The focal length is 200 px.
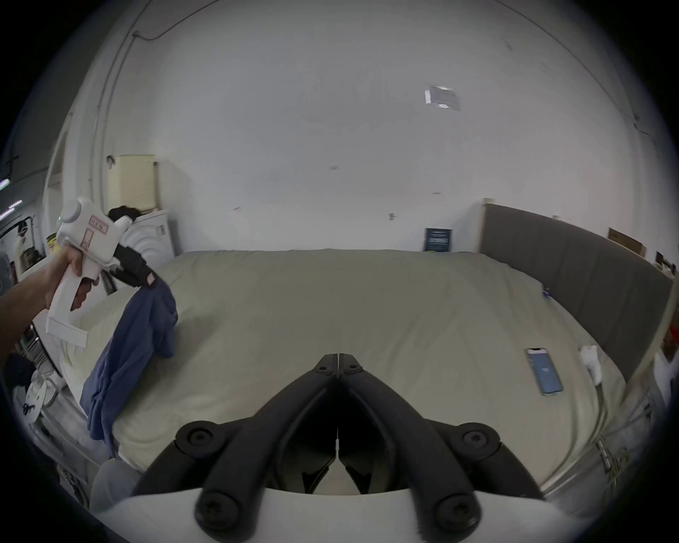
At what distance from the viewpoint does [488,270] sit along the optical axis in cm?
74.7

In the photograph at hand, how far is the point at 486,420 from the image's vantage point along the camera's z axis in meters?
0.22

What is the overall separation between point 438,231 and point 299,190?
0.89 meters

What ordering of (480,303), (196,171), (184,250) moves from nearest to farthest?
(480,303) → (196,171) → (184,250)

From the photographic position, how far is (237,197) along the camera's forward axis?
3.803ft

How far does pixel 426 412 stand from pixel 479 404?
0.352ft

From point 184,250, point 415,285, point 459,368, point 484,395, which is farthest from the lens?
point 184,250

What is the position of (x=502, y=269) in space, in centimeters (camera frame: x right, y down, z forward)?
(75.1, -1.3, 72.9)

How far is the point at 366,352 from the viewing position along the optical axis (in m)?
0.41

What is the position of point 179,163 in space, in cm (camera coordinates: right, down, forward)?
(-123.8, -83.8, 107.3)

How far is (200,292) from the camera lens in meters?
0.64

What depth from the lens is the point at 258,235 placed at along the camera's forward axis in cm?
124.8

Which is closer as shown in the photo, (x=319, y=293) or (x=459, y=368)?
(x=459, y=368)

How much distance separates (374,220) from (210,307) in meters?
0.96

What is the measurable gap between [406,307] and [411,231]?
2.429ft

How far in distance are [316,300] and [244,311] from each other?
0.727 ft

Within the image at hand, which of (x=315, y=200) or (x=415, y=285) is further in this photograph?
(x=315, y=200)

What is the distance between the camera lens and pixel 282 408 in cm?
6.2

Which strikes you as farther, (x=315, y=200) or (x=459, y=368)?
(x=315, y=200)

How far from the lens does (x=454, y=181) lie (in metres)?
1.01

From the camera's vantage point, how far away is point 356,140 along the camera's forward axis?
0.98m

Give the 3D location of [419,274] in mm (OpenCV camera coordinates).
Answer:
(318, 10, 764)

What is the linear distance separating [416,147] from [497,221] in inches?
24.14
